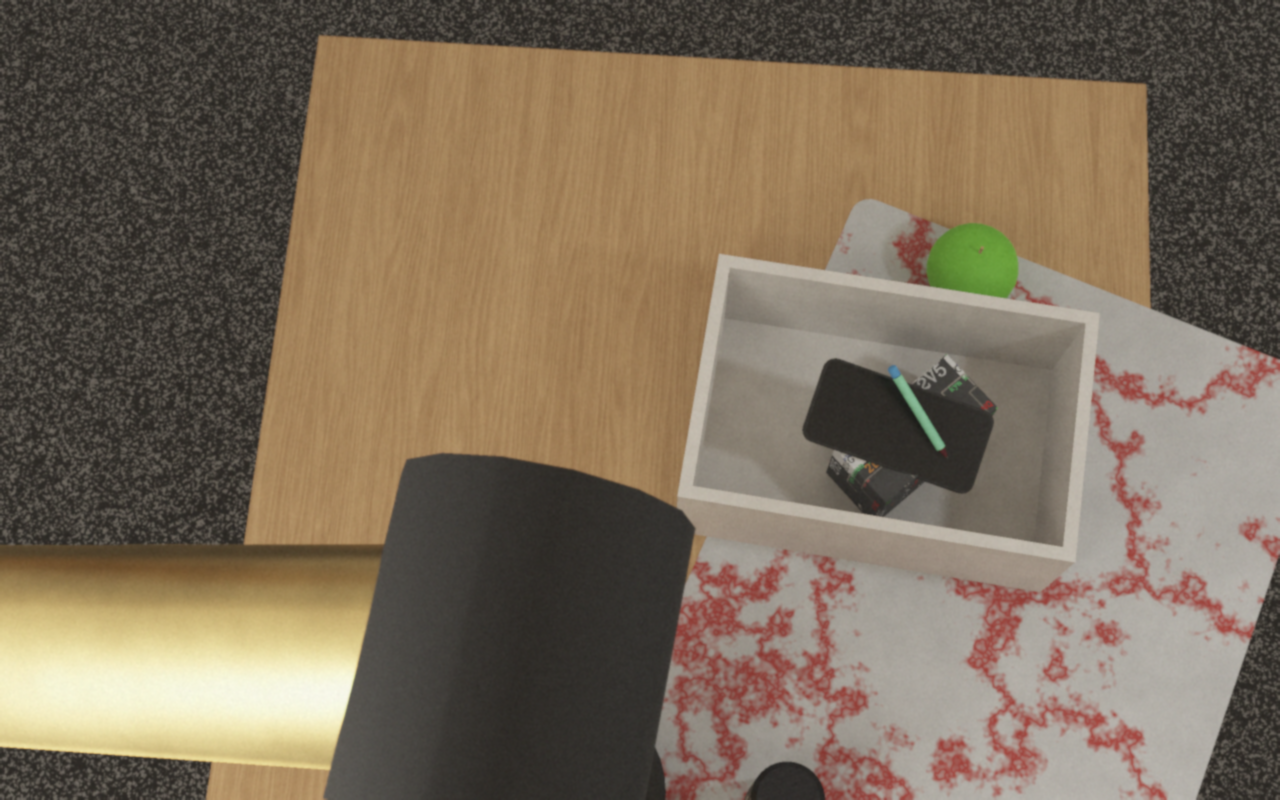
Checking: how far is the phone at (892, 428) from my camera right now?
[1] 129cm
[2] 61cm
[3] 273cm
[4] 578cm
[1]
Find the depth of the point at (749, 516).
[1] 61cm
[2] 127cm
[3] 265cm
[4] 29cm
[2]
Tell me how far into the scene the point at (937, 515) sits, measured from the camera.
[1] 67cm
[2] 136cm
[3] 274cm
[2]
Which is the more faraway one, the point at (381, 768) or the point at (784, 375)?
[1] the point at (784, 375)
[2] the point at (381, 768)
[1]
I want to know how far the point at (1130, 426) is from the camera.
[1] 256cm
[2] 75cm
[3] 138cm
[3]
